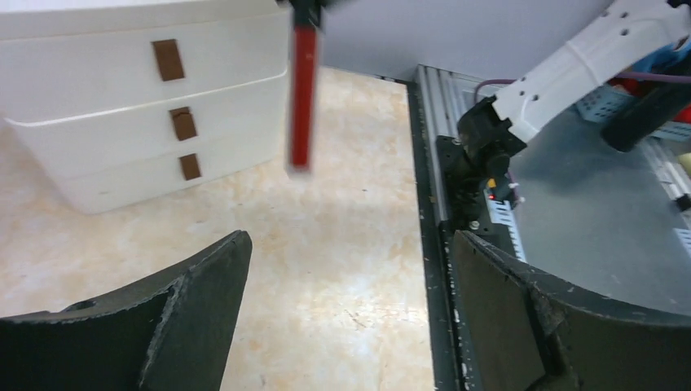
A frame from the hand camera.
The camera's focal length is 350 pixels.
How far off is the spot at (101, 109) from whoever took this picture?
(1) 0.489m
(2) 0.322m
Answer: 2
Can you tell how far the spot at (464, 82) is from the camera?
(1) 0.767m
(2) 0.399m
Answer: 1
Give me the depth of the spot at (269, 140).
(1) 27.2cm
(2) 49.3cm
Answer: 2
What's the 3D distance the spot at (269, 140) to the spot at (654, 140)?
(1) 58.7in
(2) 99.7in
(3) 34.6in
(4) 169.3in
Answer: 3
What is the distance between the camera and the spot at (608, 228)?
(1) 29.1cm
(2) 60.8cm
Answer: 2
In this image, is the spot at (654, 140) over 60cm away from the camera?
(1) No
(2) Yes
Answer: 2
